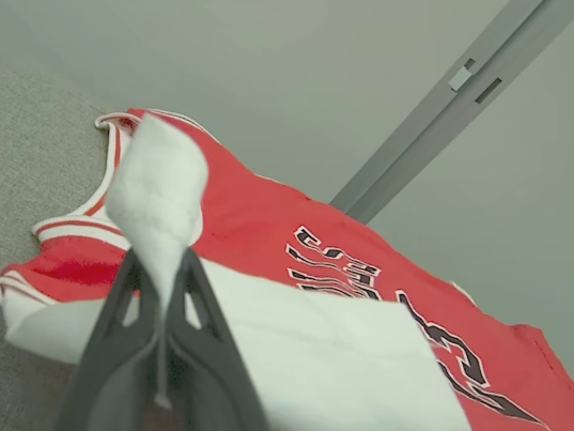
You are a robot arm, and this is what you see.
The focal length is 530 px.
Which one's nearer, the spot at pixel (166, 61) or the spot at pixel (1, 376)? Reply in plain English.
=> The spot at pixel (1, 376) is the nearer one.
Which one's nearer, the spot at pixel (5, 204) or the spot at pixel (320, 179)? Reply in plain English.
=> The spot at pixel (5, 204) is the nearer one.
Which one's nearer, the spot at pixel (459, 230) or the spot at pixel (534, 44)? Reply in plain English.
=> The spot at pixel (534, 44) is the nearer one.
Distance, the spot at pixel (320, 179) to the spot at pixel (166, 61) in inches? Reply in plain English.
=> Straight line: 9.8 inches.
